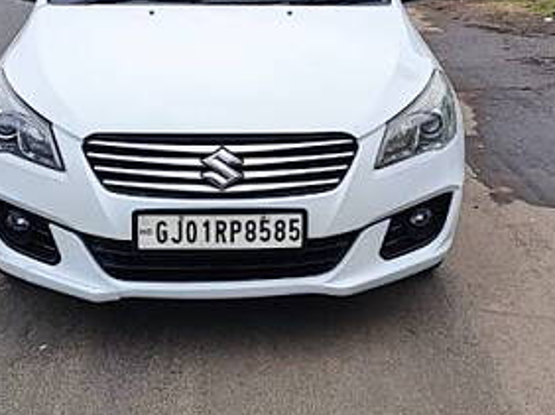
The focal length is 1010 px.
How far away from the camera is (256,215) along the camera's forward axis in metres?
3.13

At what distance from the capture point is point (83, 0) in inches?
166

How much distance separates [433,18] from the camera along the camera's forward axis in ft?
40.9

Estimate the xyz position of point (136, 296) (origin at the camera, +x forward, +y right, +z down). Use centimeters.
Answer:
(325, -45, 28)

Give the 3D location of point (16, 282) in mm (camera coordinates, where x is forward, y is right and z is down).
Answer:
(3855, -986, 281)

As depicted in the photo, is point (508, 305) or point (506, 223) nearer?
point (508, 305)

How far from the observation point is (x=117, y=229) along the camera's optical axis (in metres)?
3.15

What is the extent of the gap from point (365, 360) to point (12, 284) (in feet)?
4.64

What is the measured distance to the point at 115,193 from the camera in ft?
10.3

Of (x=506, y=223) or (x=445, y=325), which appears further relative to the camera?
(x=506, y=223)

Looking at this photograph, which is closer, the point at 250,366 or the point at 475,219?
the point at 250,366

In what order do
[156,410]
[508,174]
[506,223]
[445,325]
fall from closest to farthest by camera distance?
[156,410]
[445,325]
[506,223]
[508,174]

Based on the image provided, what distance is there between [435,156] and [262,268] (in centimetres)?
72

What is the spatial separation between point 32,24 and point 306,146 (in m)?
1.46

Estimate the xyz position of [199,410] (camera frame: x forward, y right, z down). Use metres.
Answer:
(3.02, -0.23, 0.59)

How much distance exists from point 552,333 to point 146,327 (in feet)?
4.55

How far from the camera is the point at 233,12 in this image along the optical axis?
4.01m

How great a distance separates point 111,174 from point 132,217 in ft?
0.51

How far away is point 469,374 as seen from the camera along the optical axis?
3.23 m

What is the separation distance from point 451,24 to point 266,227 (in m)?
9.18

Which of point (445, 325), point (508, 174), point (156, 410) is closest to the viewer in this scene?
point (156, 410)

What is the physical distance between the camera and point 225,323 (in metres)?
3.52

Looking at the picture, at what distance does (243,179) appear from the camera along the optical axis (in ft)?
10.3
